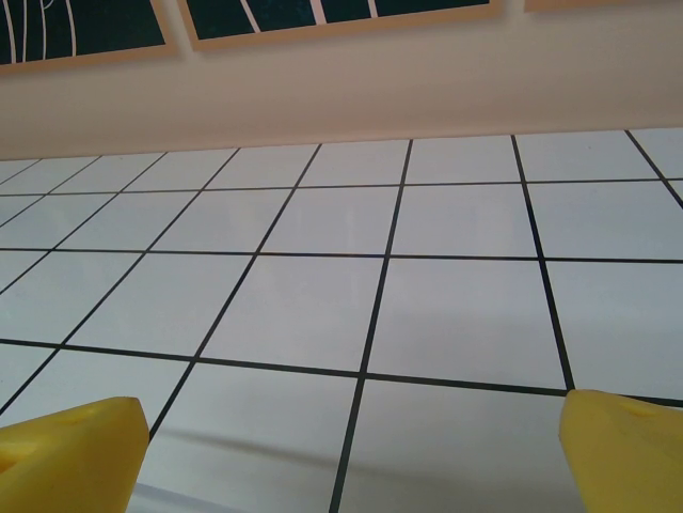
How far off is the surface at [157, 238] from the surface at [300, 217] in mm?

126

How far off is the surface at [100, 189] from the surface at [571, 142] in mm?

484

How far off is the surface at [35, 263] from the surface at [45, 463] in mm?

365

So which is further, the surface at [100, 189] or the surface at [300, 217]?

surface at [100, 189]

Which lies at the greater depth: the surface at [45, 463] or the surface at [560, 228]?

surface at [560, 228]

